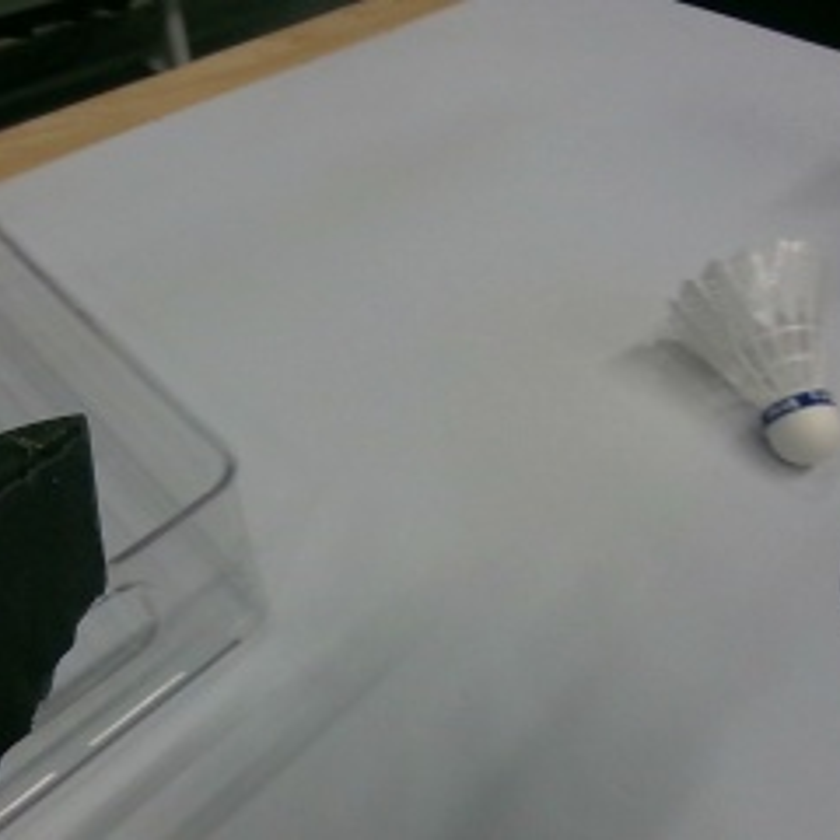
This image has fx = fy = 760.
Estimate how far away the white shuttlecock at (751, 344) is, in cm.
29.0
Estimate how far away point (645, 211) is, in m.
0.405
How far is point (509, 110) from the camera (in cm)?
47.9
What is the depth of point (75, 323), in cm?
24.0
